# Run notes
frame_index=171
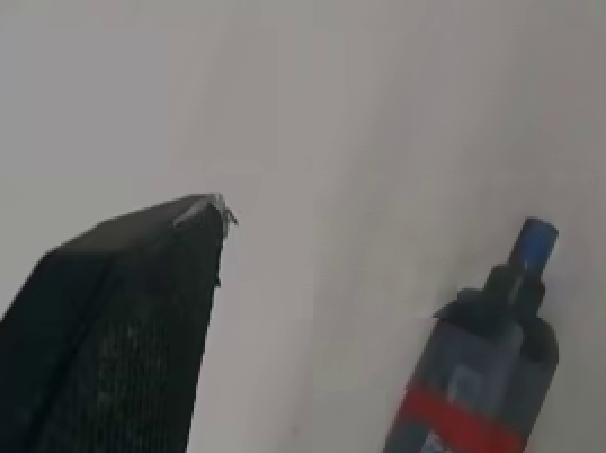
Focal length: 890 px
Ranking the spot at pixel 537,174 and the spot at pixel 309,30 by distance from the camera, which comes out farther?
spot at pixel 309,30

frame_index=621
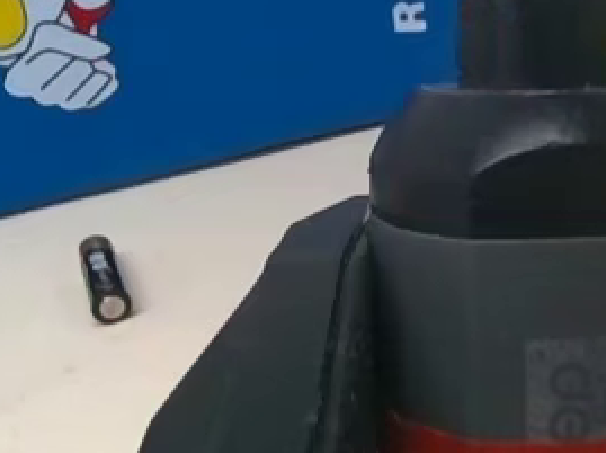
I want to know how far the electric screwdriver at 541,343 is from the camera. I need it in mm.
77

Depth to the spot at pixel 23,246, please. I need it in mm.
407

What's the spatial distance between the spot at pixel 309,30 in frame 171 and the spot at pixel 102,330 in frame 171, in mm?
233

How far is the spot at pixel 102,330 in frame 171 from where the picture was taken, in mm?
75

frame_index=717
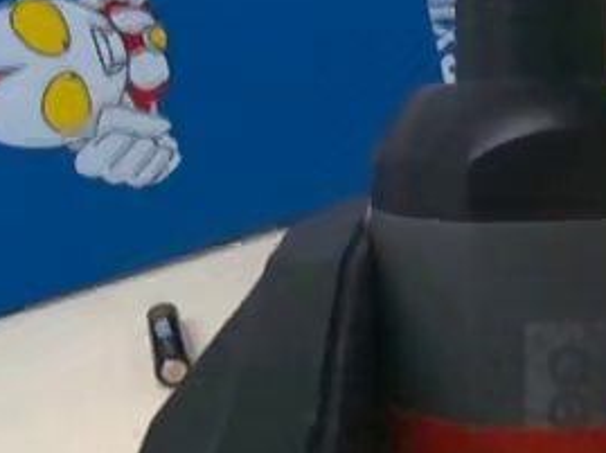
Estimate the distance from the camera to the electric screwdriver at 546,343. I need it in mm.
78

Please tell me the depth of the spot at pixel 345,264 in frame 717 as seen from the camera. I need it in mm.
85

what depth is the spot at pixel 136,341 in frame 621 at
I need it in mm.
332

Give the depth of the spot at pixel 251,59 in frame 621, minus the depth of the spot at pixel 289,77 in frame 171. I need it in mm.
144

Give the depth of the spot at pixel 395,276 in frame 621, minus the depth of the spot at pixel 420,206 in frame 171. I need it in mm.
-180

